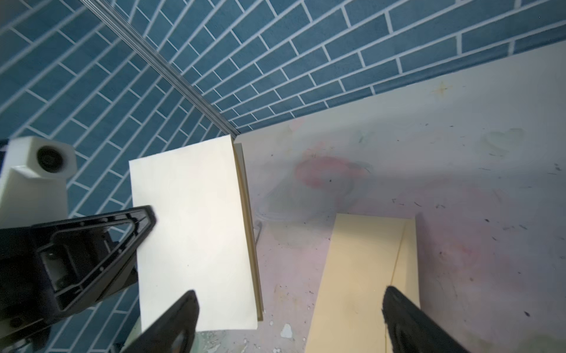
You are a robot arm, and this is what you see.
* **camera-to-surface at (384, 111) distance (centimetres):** 40.2
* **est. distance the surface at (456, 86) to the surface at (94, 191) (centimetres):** 84.6
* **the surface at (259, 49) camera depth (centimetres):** 48.7
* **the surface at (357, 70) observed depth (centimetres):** 44.1
